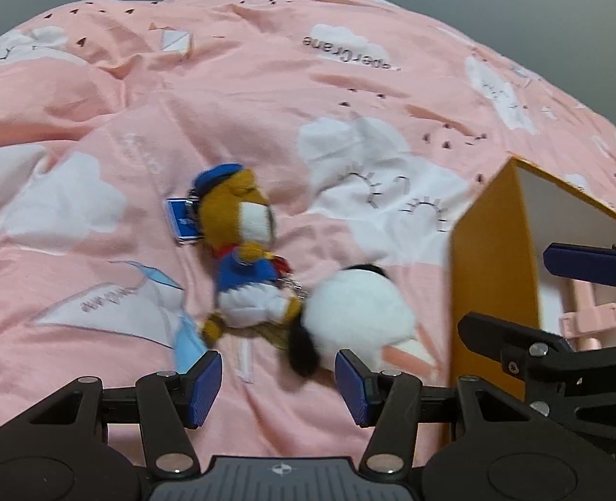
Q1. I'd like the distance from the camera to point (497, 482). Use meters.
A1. 0.048

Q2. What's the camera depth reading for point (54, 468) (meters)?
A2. 0.045

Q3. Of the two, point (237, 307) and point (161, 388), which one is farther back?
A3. point (237, 307)

